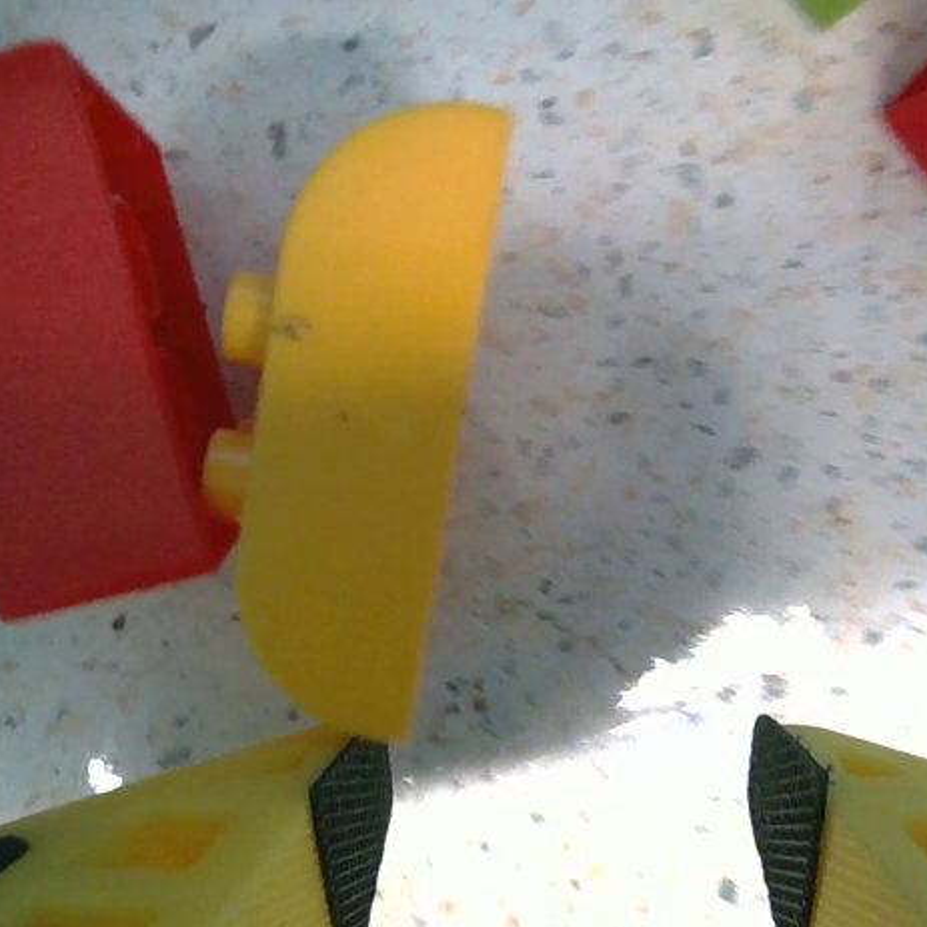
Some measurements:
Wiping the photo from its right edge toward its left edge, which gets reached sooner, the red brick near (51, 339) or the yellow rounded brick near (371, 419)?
The yellow rounded brick

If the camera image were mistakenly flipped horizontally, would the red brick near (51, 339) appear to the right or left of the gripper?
Right

